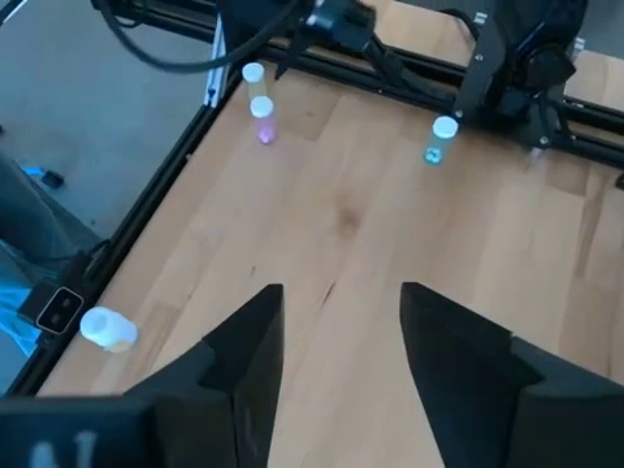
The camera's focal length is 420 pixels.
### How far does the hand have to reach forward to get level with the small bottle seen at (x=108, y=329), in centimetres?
24.5 centimetres

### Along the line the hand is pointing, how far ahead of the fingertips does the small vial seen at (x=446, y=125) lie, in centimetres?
39.5 centimetres

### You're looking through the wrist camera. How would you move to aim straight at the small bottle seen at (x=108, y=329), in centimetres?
left by 20.3 centimetres, down by 17.5 centimetres

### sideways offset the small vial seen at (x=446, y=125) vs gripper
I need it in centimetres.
right by 14.6 centimetres

